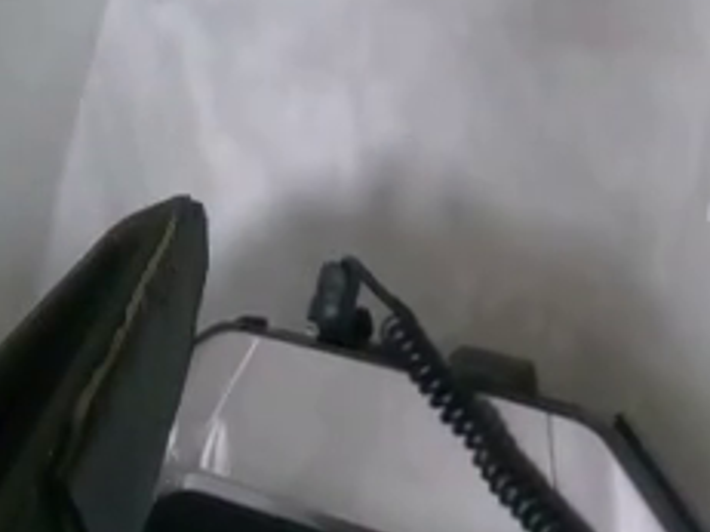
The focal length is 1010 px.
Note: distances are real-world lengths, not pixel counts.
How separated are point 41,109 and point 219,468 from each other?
48.0cm

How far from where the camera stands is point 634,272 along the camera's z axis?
0.740 metres

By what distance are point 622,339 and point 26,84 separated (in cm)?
55.2

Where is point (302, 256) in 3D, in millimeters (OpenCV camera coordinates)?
(-40, -7, 865)

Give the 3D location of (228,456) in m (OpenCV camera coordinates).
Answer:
(-0.067, 0.105, 0.581)

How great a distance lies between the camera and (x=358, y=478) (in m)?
0.543

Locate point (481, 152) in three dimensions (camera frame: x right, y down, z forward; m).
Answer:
(0.102, -0.090, 0.802)

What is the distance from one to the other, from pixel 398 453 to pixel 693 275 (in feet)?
1.006

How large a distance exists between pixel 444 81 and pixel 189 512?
40.3 centimetres

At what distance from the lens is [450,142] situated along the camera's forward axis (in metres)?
0.815

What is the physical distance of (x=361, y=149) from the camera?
0.850 m

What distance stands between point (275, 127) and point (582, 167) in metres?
0.272

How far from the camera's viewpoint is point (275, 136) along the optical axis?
88.7 centimetres

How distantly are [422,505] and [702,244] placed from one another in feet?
1.064

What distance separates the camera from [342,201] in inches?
33.60

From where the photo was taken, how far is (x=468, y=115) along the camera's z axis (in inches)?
31.90

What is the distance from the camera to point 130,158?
0.951 metres

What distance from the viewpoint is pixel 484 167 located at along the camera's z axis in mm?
800

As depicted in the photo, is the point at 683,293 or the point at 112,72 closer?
the point at 683,293
